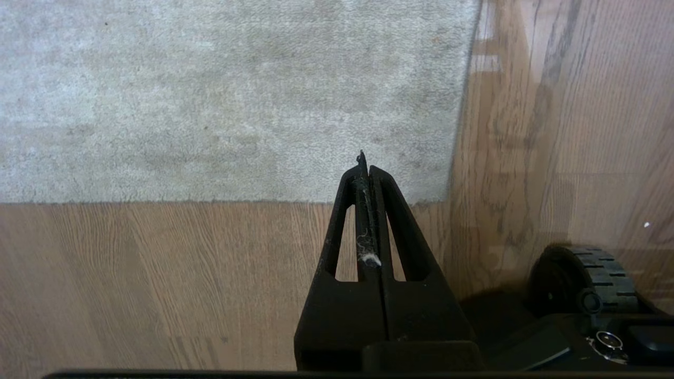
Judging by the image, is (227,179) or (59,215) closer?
(227,179)

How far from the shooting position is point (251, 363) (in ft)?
2.147

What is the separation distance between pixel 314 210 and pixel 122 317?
0.431m

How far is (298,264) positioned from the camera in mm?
556

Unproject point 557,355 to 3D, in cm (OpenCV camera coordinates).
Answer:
(21.7, 15.9, 33.1)

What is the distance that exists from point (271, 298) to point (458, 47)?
18.74 inches

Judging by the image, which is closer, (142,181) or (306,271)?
(142,181)

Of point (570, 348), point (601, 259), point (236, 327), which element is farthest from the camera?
point (236, 327)

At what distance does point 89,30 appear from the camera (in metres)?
0.410

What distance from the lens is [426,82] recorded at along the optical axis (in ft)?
1.373

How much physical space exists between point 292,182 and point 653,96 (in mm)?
487

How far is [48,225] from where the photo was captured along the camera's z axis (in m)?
0.551

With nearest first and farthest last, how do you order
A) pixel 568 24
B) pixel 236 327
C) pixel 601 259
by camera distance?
pixel 568 24 → pixel 601 259 → pixel 236 327

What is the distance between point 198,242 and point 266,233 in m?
0.113

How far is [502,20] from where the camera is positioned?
1.324 ft

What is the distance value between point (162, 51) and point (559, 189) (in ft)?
1.873

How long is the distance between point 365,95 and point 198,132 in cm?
22.7

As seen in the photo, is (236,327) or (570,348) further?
(236,327)

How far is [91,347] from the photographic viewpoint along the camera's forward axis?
0.664 meters

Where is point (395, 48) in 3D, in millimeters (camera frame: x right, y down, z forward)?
(70, -175, 406)

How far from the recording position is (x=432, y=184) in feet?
1.545

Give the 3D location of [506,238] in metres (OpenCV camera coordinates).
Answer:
(0.264, 0.070, 0.529)

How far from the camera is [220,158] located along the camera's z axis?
0.472 meters
